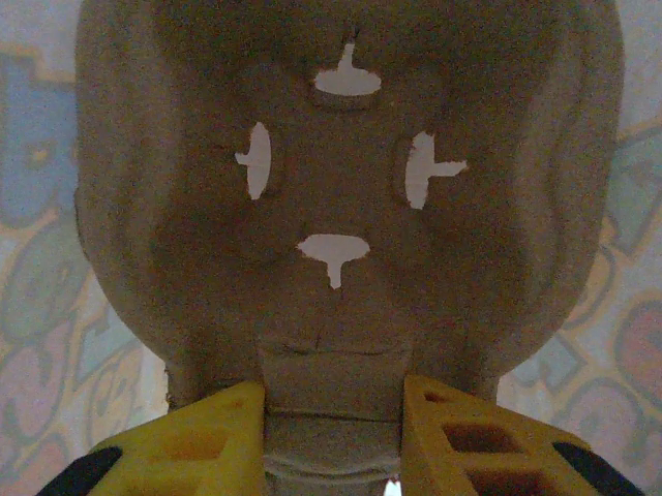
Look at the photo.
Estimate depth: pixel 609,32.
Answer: Approx. 7.8 cm.
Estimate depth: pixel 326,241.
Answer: Approx. 11.8 cm.
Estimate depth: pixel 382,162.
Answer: Approx. 11.5 cm.
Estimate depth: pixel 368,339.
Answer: Approx. 8.9 cm.
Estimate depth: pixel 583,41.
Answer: Approx. 7.8 cm.
